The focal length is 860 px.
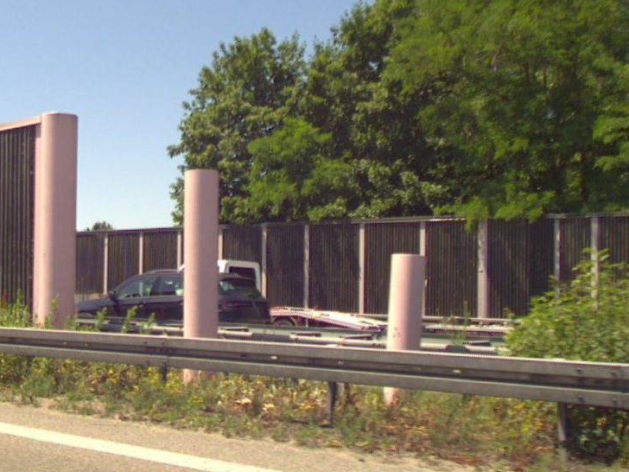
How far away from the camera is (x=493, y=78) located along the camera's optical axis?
30.6 m

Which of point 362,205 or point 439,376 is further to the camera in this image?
point 362,205

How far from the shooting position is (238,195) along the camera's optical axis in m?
34.1

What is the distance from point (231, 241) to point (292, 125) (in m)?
4.74

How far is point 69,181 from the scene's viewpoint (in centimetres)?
1133

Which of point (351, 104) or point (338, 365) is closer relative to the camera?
point (338, 365)

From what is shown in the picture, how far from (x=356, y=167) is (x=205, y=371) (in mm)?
24018

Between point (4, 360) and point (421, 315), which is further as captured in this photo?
point (4, 360)

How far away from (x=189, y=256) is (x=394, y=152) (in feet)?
72.2

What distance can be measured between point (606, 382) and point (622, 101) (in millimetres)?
27191

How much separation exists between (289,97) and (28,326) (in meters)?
24.5

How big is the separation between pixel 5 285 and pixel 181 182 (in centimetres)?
357

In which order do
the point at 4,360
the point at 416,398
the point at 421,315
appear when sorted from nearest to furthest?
the point at 416,398 < the point at 421,315 < the point at 4,360

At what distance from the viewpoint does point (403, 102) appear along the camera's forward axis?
3115cm

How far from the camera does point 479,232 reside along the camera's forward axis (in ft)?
93.2

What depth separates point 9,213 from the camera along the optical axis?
1178 centimetres

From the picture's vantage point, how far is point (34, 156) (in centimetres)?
1157

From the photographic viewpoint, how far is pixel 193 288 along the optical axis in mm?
9934

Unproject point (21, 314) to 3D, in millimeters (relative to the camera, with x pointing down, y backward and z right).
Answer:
(1011, -11016, -3888)

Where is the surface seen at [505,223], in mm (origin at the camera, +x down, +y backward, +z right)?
(-369, -28294, 5641)

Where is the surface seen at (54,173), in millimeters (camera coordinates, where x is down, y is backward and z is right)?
(-839, -11232, -3482)

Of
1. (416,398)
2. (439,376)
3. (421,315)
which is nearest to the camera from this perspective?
(439,376)

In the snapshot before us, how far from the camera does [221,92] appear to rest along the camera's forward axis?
117 feet
